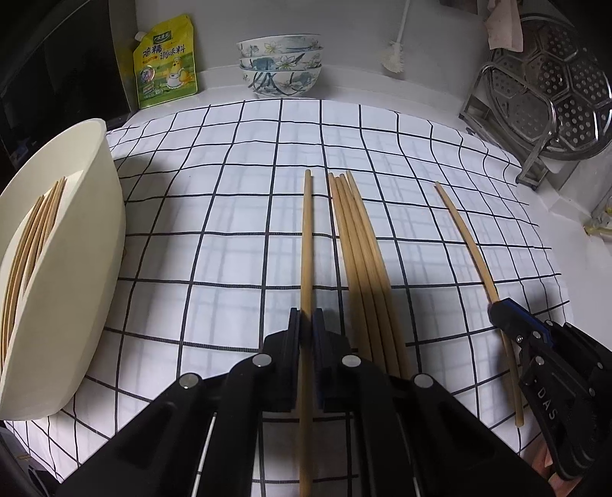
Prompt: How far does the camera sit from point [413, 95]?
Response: 345 millimeters

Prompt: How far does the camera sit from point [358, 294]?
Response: 138 millimeters

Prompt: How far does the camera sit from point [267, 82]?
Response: 235 millimeters

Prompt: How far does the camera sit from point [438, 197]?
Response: 200 millimeters

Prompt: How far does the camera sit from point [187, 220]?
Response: 161 millimeters

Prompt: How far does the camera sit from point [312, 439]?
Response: 96 millimeters

